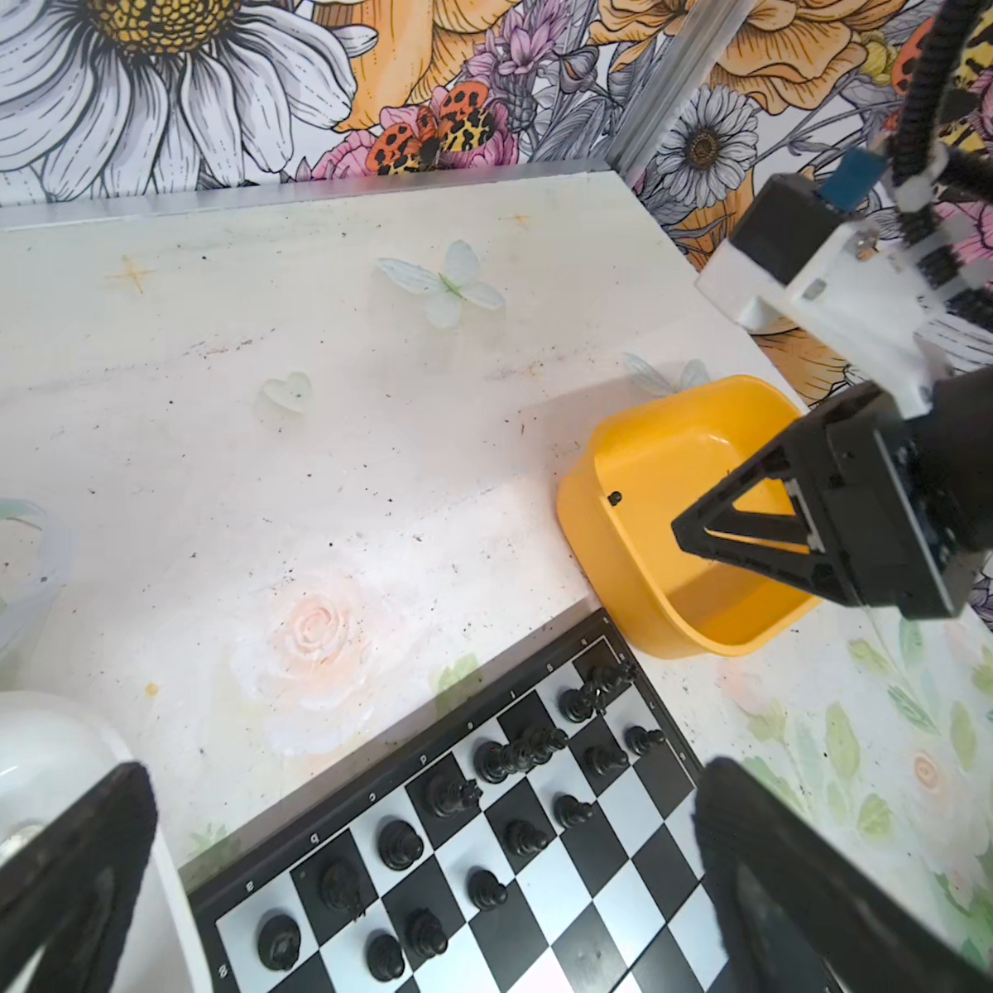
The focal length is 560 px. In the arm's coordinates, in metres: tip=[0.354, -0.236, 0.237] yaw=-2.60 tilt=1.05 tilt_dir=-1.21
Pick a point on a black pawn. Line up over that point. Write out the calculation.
Black pawn: pixel (385, 957)
Going straight down, the gripper lands at: (290, 836)
Offset right in the picture: about 0.046 m
Offset up in the picture: about -0.043 m
Picture right, in the arm's axes = (cos(yaw), sin(yaw)) = (cos(-2.60), sin(-2.60)) = (-0.857, -0.516)
Picture up, in the arm's axes = (-sin(yaw), cos(yaw)) = (0.516, -0.857)
Move = offset right * picture right + offset up * picture up = 0.046 * (-0.857, -0.516) + (-0.043) * (0.516, -0.857) = (-0.062, 0.013) m
Target = tip + move = (0.354, -0.236) + (-0.062, 0.013) = (0.292, -0.223) m
Length of the move = sqrt((-0.062)^2 + 0.013^2) = 0.063 m
Lined up to begin with (within 0.02 m)? 0.063 >= 0.02, so no
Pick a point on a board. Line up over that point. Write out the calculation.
Board: pixel (600, 915)
Going straight down, the gripper lands at: (290, 836)
Offset right in the picture: about 0.162 m
Offset up in the picture: about -0.033 m
Picture right, in the arm's axes = (cos(yaw), sin(yaw)) = (cos(-2.60), sin(-2.60)) = (-0.857, -0.516)
Picture up, in the arm's axes = (-sin(yaw), cos(yaw)) = (0.516, -0.857)
Move = offset right * picture right + offset up * picture up = 0.162 * (-0.857, -0.516) + (-0.033) * (0.516, -0.857) = (-0.156, -0.055) m
Target = tip + move = (0.354, -0.236) + (-0.156, -0.055) = (0.198, -0.291) m
Length of the move = sqrt((-0.156)^2 + (-0.055)^2) = 0.165 m
Lined up to begin with (within 0.02 m)? 0.165 >= 0.02, so no
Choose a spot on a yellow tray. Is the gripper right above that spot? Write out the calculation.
Yellow tray: pixel (627, 549)
Going straight down, the gripper lands at: (290, 836)
Offset right in the picture: about 0.181 m
Offset up in the picture: about 0.140 m
Picture right, in the arm's axes = (cos(yaw), sin(yaw)) = (cos(-2.60), sin(-2.60)) = (-0.857, -0.516)
Picture up, in the arm's axes = (-sin(yaw), cos(yaw)) = (0.516, -0.857)
Move = offset right * picture right + offset up * picture up = 0.181 * (-0.857, -0.516) + 0.140 * (0.516, -0.857) = (-0.083, -0.213) m
Target = tip + move = (0.354, -0.236) + (-0.083, -0.213) = (0.271, -0.449) m
Length of the move = sqrt((-0.083)^2 + (-0.213)^2) = 0.229 m
Lined up (within 0.02 m)? 0.229 >= 0.02, so no
